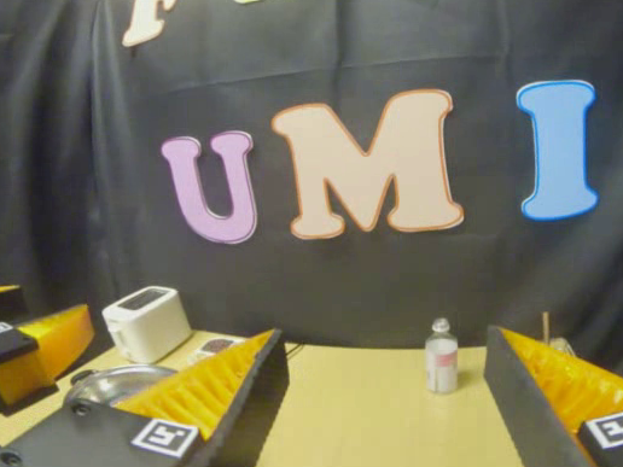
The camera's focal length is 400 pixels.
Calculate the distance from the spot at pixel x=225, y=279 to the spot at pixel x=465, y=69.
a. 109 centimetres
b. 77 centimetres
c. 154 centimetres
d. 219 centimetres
b
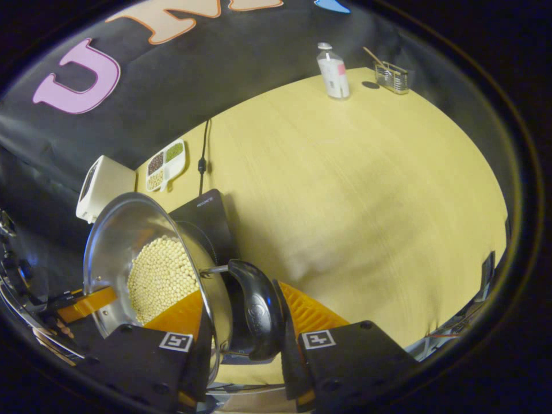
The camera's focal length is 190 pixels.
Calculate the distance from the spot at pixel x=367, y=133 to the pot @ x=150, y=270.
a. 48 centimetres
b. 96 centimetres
a
